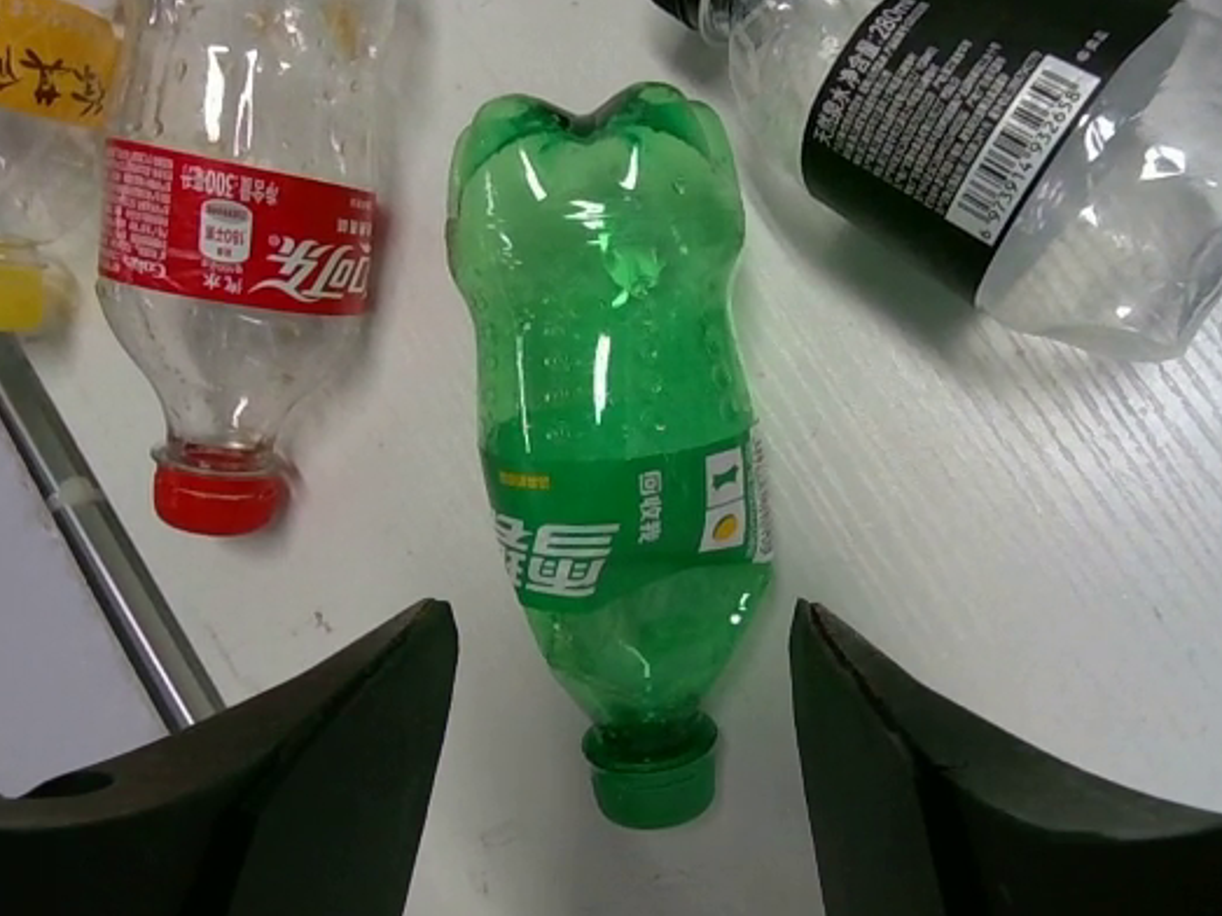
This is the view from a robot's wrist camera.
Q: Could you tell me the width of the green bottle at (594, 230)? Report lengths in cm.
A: My estimate is 6 cm.
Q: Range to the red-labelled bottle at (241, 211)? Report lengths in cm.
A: 20 cm.
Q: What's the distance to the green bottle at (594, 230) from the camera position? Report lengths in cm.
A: Roughly 17 cm.
